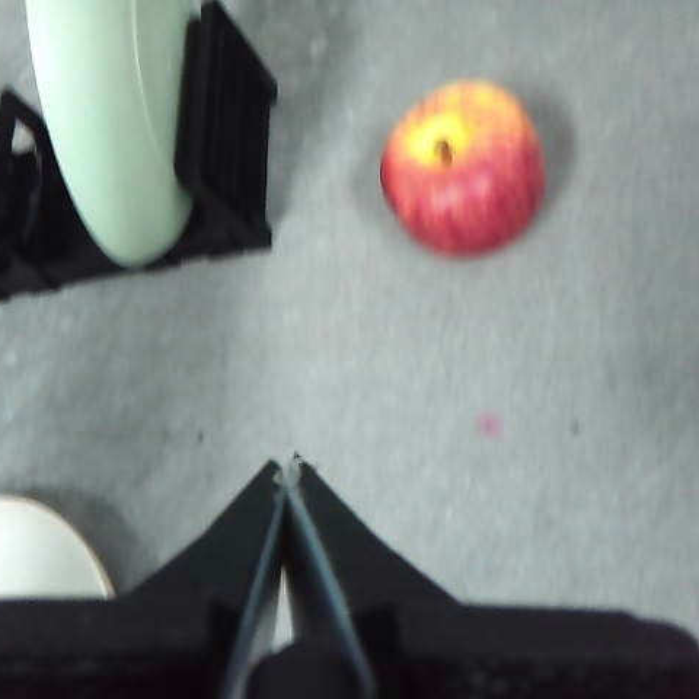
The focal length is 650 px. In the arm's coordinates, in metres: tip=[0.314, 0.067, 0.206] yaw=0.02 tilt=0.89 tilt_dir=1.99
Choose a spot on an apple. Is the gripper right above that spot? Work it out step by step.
Apple: at (462, 168)
Where the gripper would land: (476, 569)
Gap right in the image ≈ 0.024 m (measured parallel to the ground, though from here the point appears left of the landing spot)
Gap up in the image ≈ 0.159 m
Image right, in the arm's axes = (cos(yaw), sin(yaw)) = (cos(0.02), sin(0.02)) = (1.000, 0.020)
Image up, in the arm's axes = (-sin(yaw), cos(yaw)) = (-0.020, 1.000)
Move = gap right × image right + gap up × image up = 0.024 × (1.000, 0.020) + 0.159 × (-0.020, 1.000) = (0.021, 0.159) m
New position = tip + move = (0.314, 0.067) + (0.021, 0.159) = (0.335, 0.226) m
Length of the move = √(0.021² + 0.159²) = 0.160 m
Lined up (within 0.02 m)? 0.160 ≥ 0.02, so no
